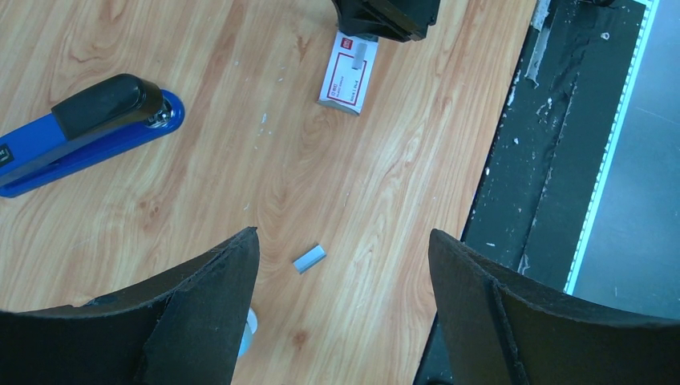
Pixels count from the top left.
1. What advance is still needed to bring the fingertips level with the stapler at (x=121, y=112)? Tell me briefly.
110 mm along the approach axis.
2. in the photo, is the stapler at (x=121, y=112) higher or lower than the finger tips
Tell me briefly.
In the photo, the stapler at (x=121, y=112) appears higher than the finger tips.
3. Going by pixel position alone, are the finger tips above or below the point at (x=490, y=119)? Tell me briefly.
The finger tips appear below the point at (x=490, y=119) in the image.
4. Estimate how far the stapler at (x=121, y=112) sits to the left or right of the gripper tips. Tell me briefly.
From here, 152 mm left.
